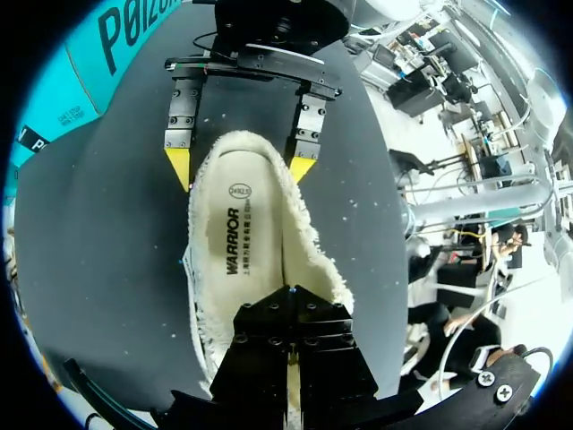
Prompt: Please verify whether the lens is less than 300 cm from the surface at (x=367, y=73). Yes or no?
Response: yes

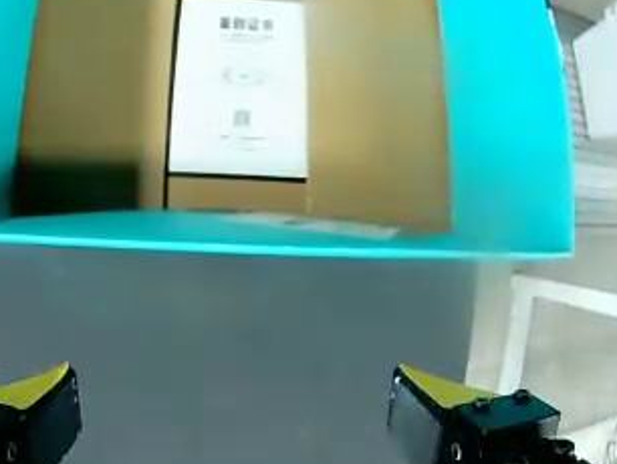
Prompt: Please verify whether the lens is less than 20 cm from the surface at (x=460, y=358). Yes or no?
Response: no

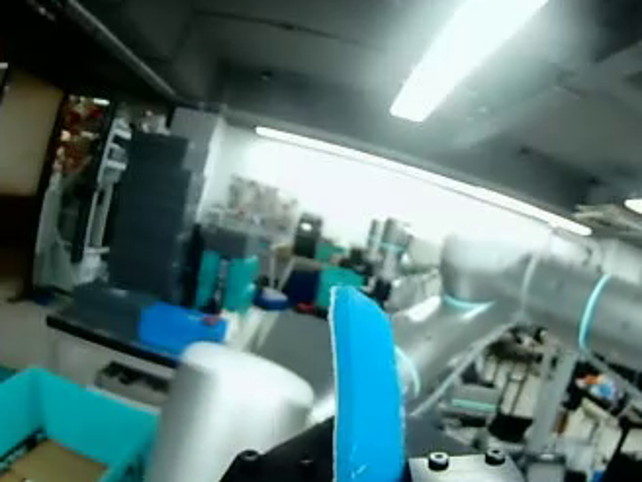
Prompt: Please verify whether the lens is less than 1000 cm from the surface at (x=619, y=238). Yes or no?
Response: yes

